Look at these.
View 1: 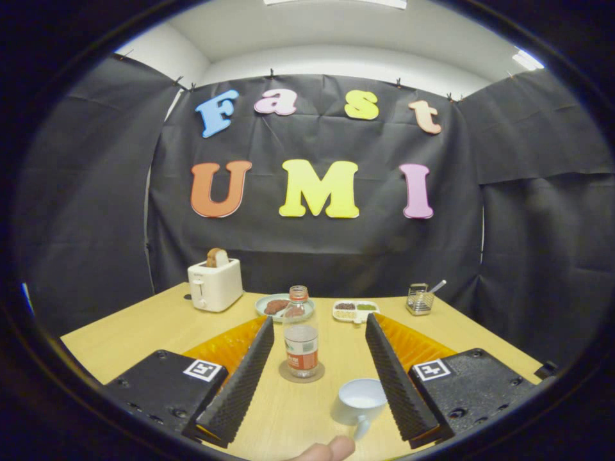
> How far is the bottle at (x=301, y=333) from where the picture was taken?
29.6 cm
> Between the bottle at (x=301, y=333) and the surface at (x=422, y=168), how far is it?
97.5 cm
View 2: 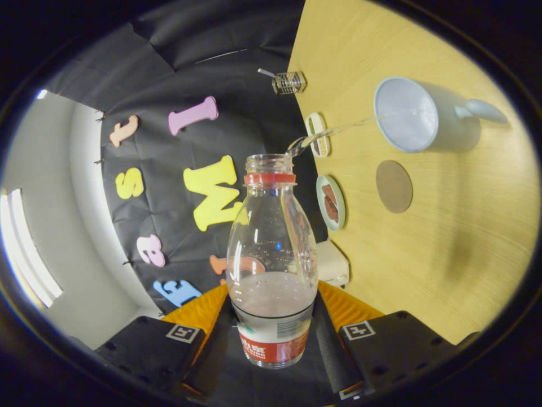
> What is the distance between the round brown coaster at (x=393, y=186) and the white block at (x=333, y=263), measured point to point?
39.4 cm
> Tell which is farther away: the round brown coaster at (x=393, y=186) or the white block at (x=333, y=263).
The white block
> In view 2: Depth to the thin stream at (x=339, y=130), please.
40.4 cm
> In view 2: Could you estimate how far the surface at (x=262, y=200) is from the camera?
9.6 cm
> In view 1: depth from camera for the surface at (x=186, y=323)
48.1 cm
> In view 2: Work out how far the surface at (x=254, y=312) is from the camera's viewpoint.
8.8 cm
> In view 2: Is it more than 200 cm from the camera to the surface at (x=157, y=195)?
No
